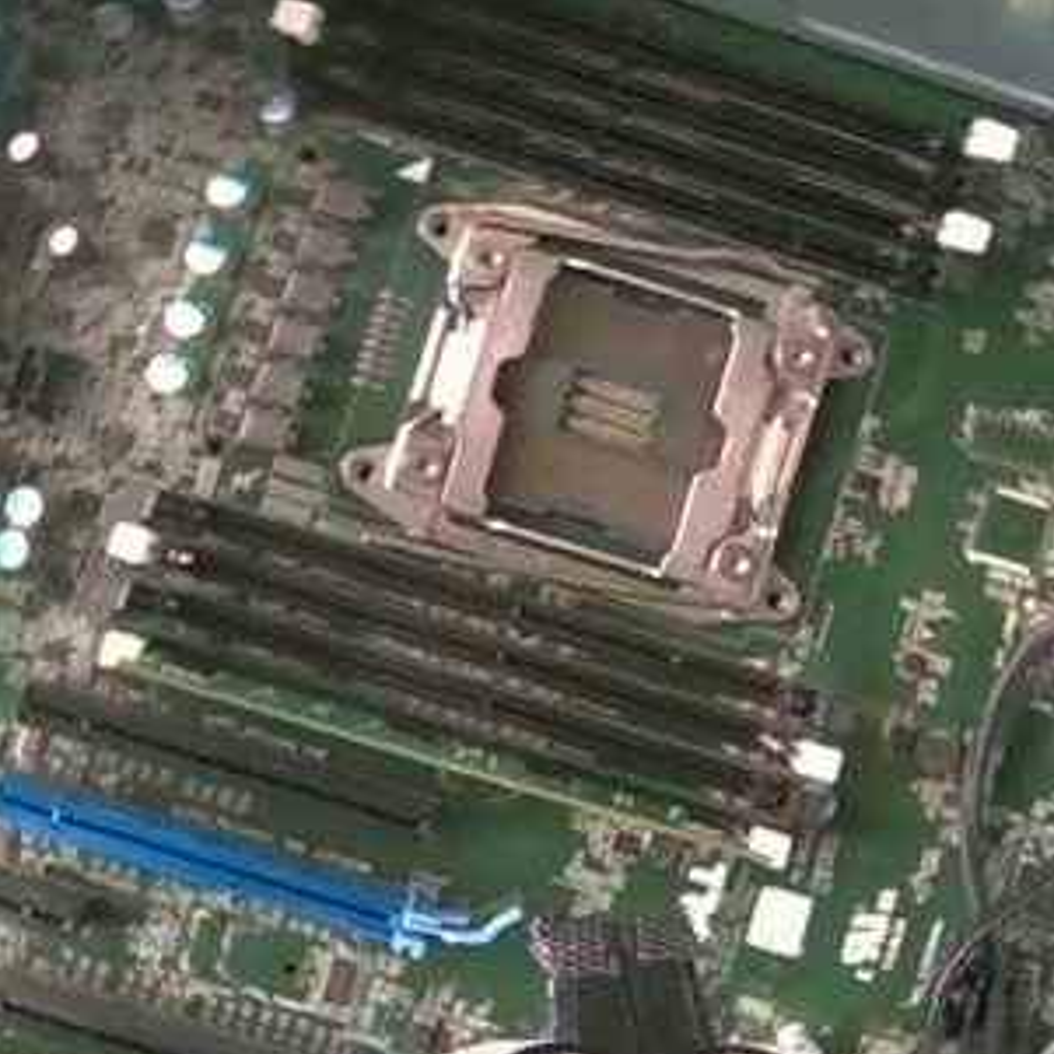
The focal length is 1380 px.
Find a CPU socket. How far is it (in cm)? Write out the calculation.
Position in the image: (618, 386)
Edges: (423, 353), (800, 461)
Size in the image = √((800 − 423)² + (461 − 353)²) = 392 px
Actual size ≈ 8.4 cm
Depth = focal length × actual size ÷ size in the image = 1380 × 8.4 ÷ 392 = 29.6 cm
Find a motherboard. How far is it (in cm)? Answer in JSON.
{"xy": [527, 418], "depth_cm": 29.9}
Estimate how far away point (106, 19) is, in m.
0.301
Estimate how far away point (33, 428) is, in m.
0.299
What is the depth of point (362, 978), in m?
0.297
